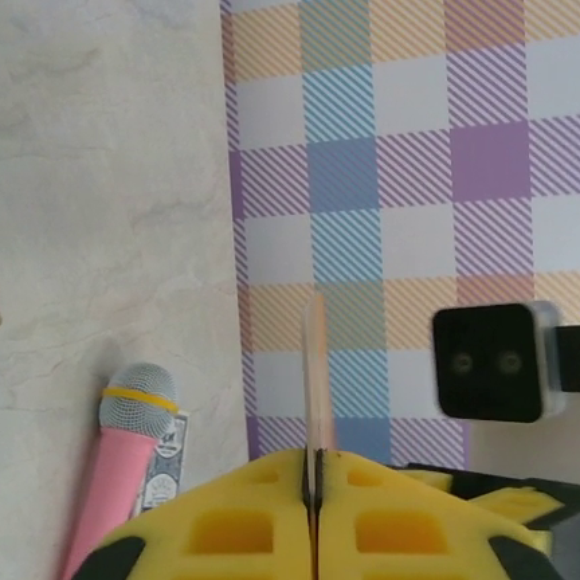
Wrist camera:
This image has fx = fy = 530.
1. Do I correct left or right to get aligned with the microphone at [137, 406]?
left
2. How far is the microphone beyond where the jaws currently end, along the gripper axis?
20.3 centimetres
